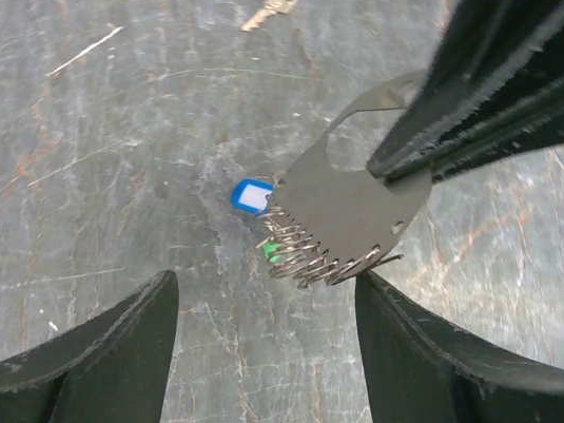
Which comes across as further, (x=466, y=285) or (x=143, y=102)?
(x=143, y=102)

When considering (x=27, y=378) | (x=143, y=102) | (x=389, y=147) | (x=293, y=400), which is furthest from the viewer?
(x=143, y=102)

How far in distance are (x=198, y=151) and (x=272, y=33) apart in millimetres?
116

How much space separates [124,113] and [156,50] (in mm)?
59

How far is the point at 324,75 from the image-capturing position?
1.171 ft

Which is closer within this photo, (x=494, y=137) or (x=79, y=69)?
(x=494, y=137)

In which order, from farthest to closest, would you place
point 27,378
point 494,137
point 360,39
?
point 360,39
point 494,137
point 27,378

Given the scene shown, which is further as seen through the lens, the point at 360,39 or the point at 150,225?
the point at 360,39

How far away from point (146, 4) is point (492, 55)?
327mm

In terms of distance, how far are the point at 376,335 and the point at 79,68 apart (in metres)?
0.325

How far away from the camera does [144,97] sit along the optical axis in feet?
1.128

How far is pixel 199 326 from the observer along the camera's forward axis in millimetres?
297

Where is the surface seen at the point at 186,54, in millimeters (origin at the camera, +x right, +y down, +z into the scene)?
(-75, -122, 356)

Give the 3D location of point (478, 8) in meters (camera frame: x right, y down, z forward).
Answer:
(0.053, -0.055, 0.127)

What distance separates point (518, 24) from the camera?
0.109m

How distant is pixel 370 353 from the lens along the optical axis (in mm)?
124

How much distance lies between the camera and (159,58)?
0.354 metres

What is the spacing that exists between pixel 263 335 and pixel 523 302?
0.590 feet

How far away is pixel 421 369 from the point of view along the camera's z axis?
3.30 inches

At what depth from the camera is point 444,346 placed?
8.6 cm

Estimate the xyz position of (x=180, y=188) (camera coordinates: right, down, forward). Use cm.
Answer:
(-7.2, -1.6, 32.4)

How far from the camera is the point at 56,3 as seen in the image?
1.194ft

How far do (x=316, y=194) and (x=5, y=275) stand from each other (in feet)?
0.783
